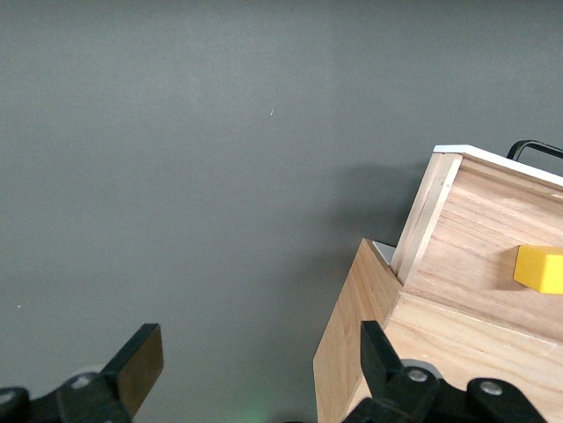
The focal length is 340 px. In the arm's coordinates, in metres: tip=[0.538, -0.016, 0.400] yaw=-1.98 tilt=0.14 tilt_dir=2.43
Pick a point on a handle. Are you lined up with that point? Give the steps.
Handle: at (516, 149)
Where the gripper would land: (287, 198)
Gap right in the image: about 0.283 m
Gap up in the image: about 0.079 m
Image right, in the arm's axes = (cos(yaw), sin(yaw)) = (cos(-1.98), sin(-1.98)) = (-0.398, -0.917)
Image up, in the arm's axes = (-sin(yaw), cos(yaw)) = (0.917, -0.398)
Move = gap right * image right + gap up * image up = 0.283 * (-0.398, -0.917) + 0.079 * (0.917, -0.398) = (-0.040, -0.291) m
Goal = tip + move = (0.538, -0.016) + (-0.040, -0.291) = (0.498, -0.307) m
Distance to move = sqrt((-0.040)^2 + (-0.291)^2) = 0.294 m
Lined up (within 0.02 m)? 0.294 >= 0.02, so no
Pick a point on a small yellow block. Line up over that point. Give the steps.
Small yellow block: at (538, 270)
Where the gripper would land: (287, 198)
Gap right in the image: about 0.317 m
Gap up in the image: about -0.071 m
Image right, in the arm's axes = (cos(yaw), sin(yaw)) = (cos(-1.98), sin(-1.98)) = (-0.398, -0.917)
Image up, in the arm's axes = (-sin(yaw), cos(yaw)) = (0.917, -0.398)
Move = gap right * image right + gap up * image up = 0.317 * (-0.398, -0.917) + (-0.071) * (0.917, -0.398) = (-0.191, -0.262) m
Goal = tip + move = (0.538, -0.016) + (-0.191, -0.262) = (0.347, -0.278) m
Distance to move = sqrt((-0.191)^2 + (-0.262)^2) = 0.324 m
Lined up already (within 0.02 m)? 0.324 >= 0.02, so no
